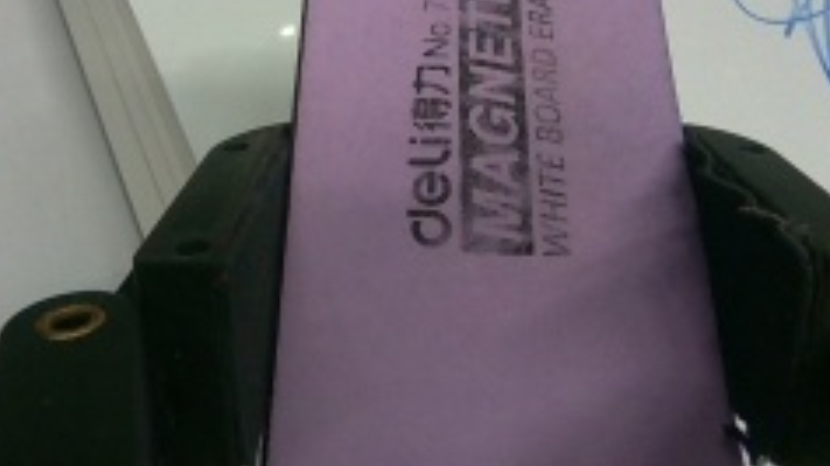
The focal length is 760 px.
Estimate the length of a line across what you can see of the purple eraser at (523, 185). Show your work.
Real span ≈ 4.8 cm
Edges: (292, 185), (688, 185)
Span in pixels = 688 − 292 = 396 px
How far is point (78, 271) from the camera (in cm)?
16.9
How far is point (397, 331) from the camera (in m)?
0.084
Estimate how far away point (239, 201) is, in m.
0.081
